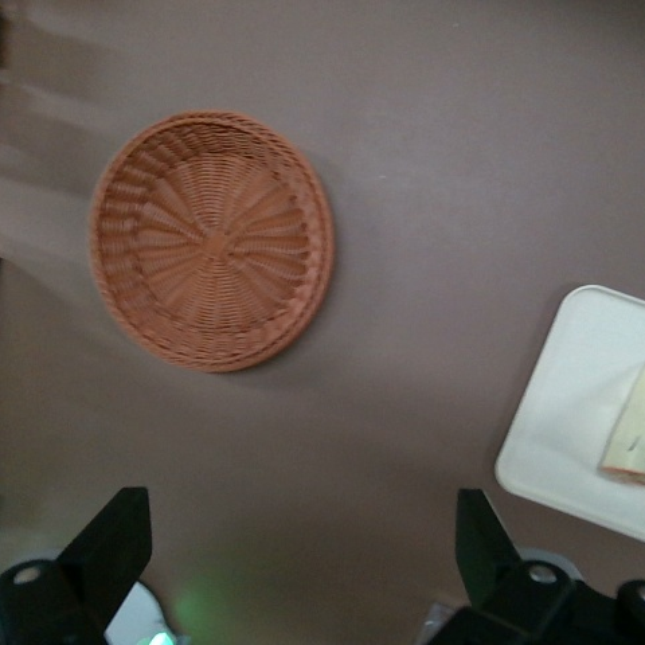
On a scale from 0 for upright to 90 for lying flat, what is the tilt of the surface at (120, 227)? 38 deg
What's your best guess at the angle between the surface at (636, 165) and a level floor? 0 deg
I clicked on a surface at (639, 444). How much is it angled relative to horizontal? 85 deg
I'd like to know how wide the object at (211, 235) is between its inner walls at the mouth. 28 cm
